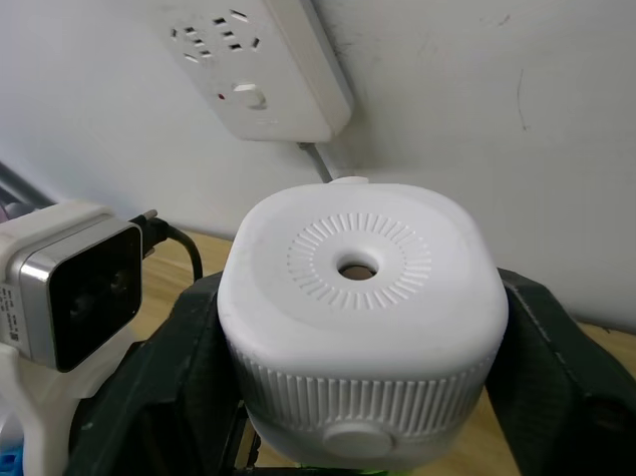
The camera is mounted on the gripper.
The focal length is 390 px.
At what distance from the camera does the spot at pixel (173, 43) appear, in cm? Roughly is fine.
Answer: Approx. 20 cm.
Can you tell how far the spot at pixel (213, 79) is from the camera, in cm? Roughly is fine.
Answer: Approx. 21 cm.
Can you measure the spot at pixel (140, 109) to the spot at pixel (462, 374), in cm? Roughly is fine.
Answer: Approx. 36 cm.
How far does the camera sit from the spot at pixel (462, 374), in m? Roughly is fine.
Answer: Approx. 0.06 m.
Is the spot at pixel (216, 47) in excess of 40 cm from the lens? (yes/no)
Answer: No.
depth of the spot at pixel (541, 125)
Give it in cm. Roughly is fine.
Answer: Approx. 17 cm.
